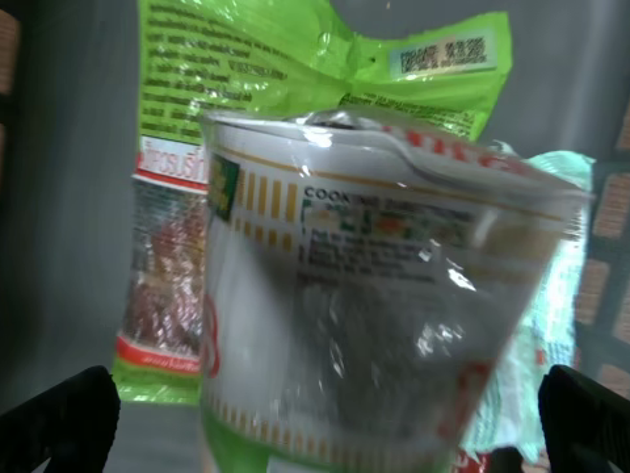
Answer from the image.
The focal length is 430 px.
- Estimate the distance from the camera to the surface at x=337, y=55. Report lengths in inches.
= 6.2
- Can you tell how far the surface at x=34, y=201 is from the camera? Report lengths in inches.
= 6.7
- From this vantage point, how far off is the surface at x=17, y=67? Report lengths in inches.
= 6.1
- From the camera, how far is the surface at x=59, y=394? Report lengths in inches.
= 3.2
